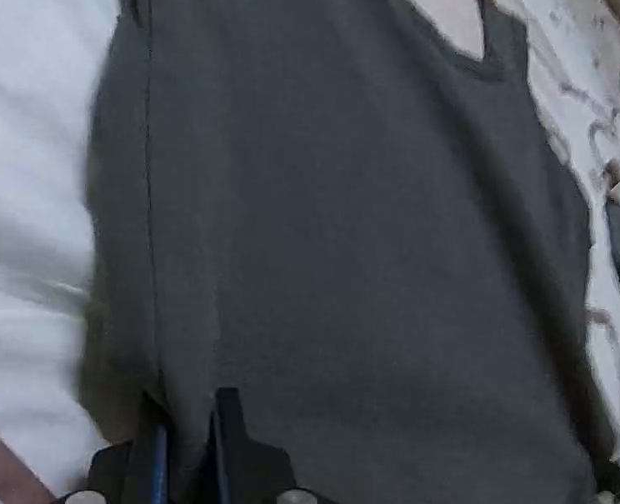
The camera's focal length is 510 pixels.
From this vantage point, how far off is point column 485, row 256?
Roughly 234 millimeters.

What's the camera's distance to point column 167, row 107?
Roughly 138 millimeters.

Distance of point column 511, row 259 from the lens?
Roughly 250 millimeters.

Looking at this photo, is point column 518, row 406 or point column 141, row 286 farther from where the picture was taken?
Point column 518, row 406.

